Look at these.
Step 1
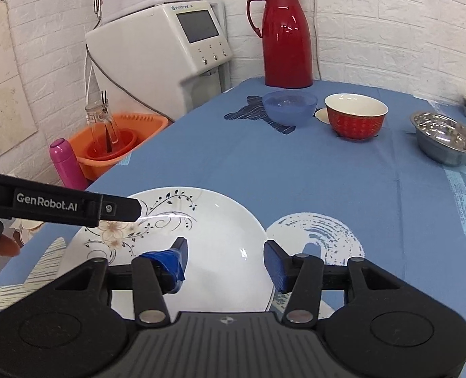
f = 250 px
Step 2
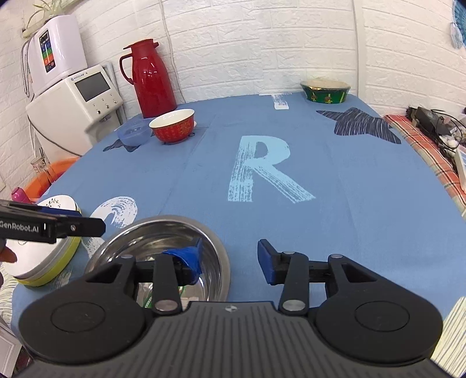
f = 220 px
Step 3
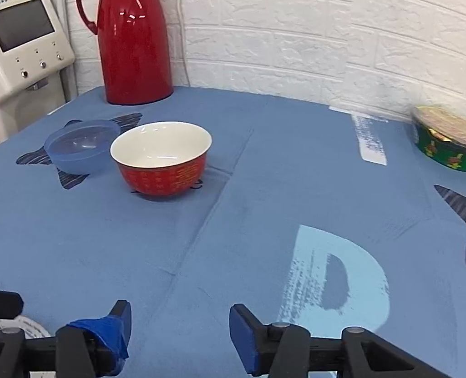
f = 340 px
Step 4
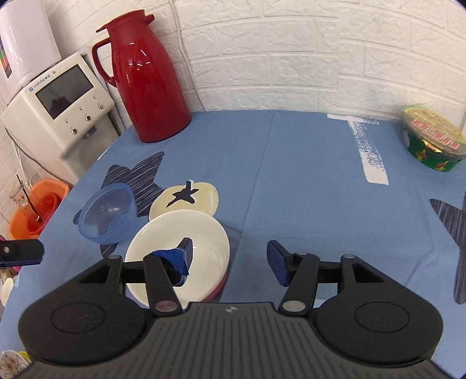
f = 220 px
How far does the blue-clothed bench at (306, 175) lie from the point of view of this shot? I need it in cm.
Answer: Looks like 30.1cm.
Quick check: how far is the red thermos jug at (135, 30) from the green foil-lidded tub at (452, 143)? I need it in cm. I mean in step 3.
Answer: They're about 55.3cm apart.
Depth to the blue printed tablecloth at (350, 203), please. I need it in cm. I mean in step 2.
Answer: It's 24.3cm away.
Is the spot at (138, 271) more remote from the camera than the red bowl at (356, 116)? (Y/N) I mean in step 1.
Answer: N.
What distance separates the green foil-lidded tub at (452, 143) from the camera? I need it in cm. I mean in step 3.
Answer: The camera is 42.9cm from the green foil-lidded tub at (452, 143).
